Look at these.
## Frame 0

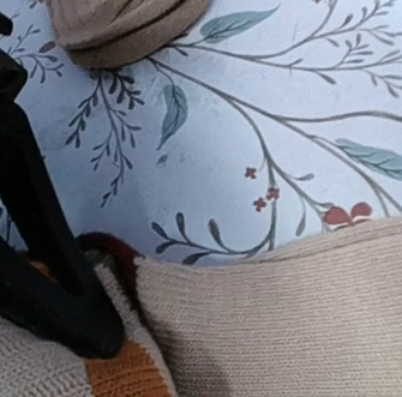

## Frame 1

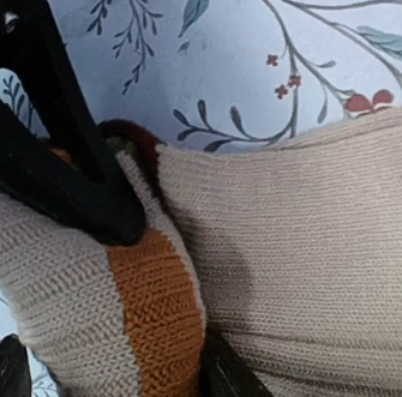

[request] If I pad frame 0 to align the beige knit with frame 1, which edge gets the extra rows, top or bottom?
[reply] Bottom
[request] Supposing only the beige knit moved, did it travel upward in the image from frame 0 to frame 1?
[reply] Yes
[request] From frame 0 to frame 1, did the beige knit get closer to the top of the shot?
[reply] Yes
